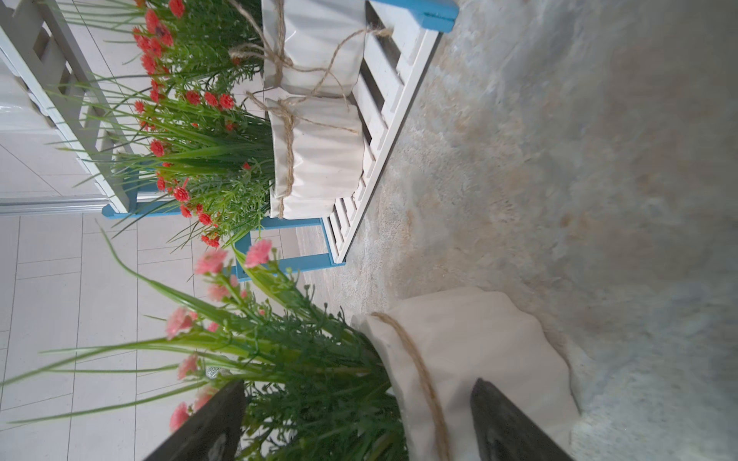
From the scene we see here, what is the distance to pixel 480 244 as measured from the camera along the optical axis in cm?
15.5

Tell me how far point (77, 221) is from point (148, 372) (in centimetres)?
44.6

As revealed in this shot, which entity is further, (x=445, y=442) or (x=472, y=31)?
(x=472, y=31)

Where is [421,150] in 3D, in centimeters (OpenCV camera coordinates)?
(4.8, -6.5, 19.6)

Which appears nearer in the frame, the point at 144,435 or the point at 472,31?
the point at 472,31

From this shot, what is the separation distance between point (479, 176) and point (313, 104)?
6.25 inches

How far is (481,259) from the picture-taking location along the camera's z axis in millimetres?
155

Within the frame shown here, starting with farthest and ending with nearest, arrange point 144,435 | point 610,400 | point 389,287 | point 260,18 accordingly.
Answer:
point 144,435
point 389,287
point 260,18
point 610,400

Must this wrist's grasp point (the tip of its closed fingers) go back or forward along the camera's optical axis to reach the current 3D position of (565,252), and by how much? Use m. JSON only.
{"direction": "forward", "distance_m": 0.018}

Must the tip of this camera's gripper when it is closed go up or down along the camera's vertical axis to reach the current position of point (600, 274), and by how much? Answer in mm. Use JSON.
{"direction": "up", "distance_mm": 39}

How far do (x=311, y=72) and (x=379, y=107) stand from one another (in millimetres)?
67

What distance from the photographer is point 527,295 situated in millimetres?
131

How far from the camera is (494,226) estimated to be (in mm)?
144

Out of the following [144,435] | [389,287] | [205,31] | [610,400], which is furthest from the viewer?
[144,435]

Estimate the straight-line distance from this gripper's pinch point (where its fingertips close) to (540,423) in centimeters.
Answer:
8.1

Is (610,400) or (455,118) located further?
(455,118)

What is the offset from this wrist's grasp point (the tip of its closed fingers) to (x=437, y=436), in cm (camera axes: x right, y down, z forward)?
(2.8, 1.5, -0.2)

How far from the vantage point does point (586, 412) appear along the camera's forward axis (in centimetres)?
11.2

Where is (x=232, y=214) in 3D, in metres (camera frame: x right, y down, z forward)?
(-0.114, -0.024, 0.234)

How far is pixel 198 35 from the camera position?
0.17 m

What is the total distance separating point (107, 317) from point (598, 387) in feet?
3.08

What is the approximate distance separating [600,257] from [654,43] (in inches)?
2.66

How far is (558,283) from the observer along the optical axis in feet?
0.38

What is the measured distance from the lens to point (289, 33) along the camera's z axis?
197mm

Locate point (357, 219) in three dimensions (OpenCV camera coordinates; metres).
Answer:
(-0.001, -0.026, 0.305)

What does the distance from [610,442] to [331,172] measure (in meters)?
0.23

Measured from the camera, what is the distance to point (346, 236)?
1.098 ft
